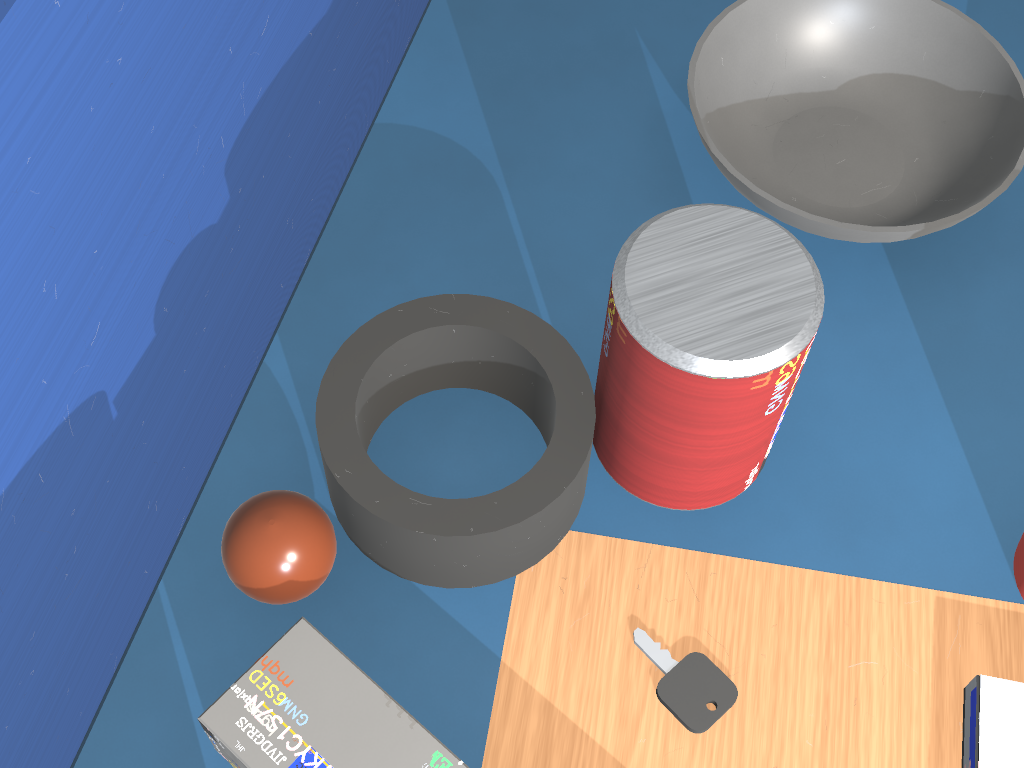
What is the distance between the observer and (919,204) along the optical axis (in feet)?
2.010

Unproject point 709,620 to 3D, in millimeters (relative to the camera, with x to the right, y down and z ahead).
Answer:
(76, 91, 513)

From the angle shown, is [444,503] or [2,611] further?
[2,611]

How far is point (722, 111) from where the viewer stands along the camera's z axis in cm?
62.6

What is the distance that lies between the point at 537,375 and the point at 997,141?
250 mm

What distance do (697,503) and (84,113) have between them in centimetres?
27.9

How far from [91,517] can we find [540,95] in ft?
0.955

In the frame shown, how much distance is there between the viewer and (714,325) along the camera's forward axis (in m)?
0.452

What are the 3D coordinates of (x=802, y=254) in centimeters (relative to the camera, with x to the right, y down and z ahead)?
(10.2, -4.5, 46.8)

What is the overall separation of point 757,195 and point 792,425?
0.099m

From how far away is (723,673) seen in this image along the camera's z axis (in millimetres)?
499

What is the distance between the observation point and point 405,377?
54.5 cm

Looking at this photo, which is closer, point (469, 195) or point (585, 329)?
point (585, 329)

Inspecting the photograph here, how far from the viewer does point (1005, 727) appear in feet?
1.566

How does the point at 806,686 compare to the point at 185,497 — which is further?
the point at 185,497

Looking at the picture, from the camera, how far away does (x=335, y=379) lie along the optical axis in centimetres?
51.0

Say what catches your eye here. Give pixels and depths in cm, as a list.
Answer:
- bowl (858,113): 64.5 cm
- key (689,685): 49.6 cm

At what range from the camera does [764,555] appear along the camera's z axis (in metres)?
0.528
